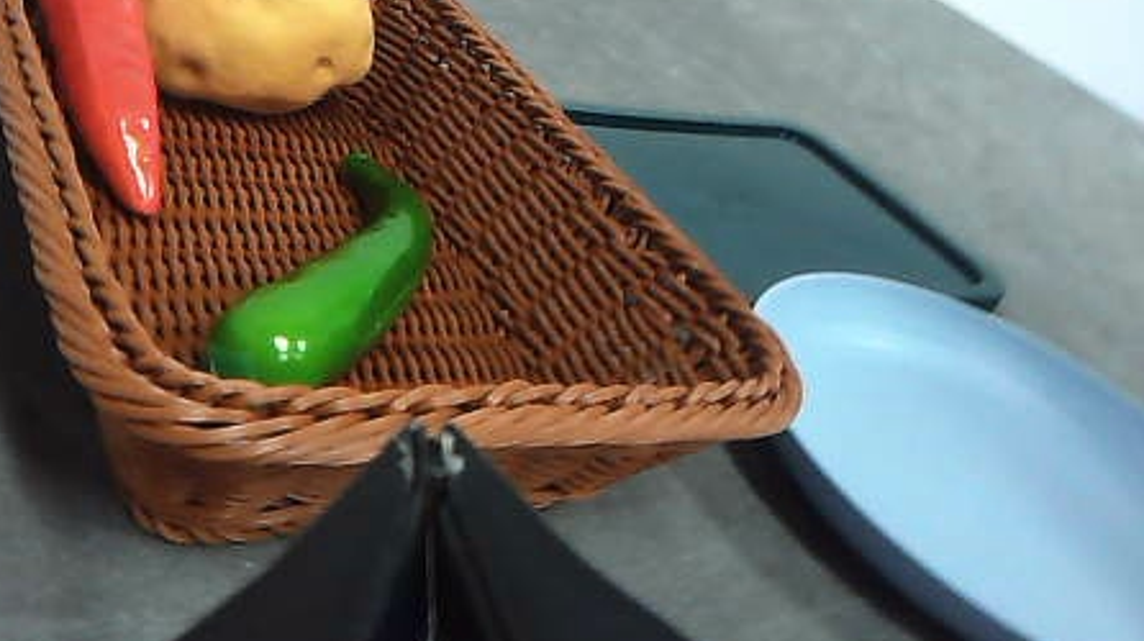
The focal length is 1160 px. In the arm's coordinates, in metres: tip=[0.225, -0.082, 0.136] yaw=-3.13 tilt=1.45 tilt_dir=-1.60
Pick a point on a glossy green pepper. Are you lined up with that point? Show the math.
Glossy green pepper: at (332, 301)
Spot straight below the gripper: below the picture
Error right in the picture: about -0.001 m
Error up in the picture: about 0.165 m
Picture right, in the arm's axes = (cos(yaw), sin(yaw)) = (cos(-3.13), sin(-3.13)) = (-1.000, -0.012)
Picture up, in the arm's axes = (-sin(yaw), cos(yaw)) = (0.012, -1.000)
Move = error right * picture right + error up * picture up = -0.001 * (-1.000, -0.012) + 0.165 * (0.012, -1.000) = (0.003, -0.165) m
Target = tip + move = (0.225, -0.082) + (0.003, -0.165) = (0.228, -0.247) m
Length of the move = sqrt(0.003^2 + (-0.165)^2) = 0.165 m
Lined up (within 0.02 m)? 0.165 >= 0.02, so no
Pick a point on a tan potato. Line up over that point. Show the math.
Tan potato: at (257, 24)
Spot straight below the gripper: below the picture
Error right in the picture: about -0.044 m
Error up in the picture: about 0.299 m
Picture right, in the arm's axes = (cos(yaw), sin(yaw)) = (cos(-3.13), sin(-3.13)) = (-1.000, -0.012)
Picture up, in the arm's axes = (-sin(yaw), cos(yaw)) = (0.012, -1.000)
Move = error right * picture right + error up * picture up = -0.044 * (-1.000, -0.012) + 0.299 * (0.012, -1.000) = (0.048, -0.298) m
Target = tip + move = (0.225, -0.082) + (0.048, -0.298) = (0.273, -0.380) m
Length of the move = sqrt(0.048^2 + (-0.298)^2) = 0.302 m
Lined up already (within 0.02 m)? 0.302 >= 0.02, so no
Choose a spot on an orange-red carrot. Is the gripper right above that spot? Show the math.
Orange-red carrot: at (91, 24)
Spot straight below the gripper: below the picture
Error right in the picture: about -0.093 m
Error up in the picture: about 0.265 m
Picture right, in the arm's axes = (cos(yaw), sin(yaw)) = (cos(-3.13), sin(-3.13)) = (-1.000, -0.012)
Picture up, in the arm's axes = (-sin(yaw), cos(yaw)) = (0.012, -1.000)
Move = error right * picture right + error up * picture up = -0.093 * (-1.000, -0.012) + 0.265 * (0.012, -1.000) = (0.096, -0.264) m
Target = tip + move = (0.225, -0.082) + (0.096, -0.264) = (0.321, -0.346) m
Length of the move = sqrt(0.096^2 + (-0.264)^2) = 0.281 m
Lined up (within 0.02 m)? 0.281 >= 0.02, so no
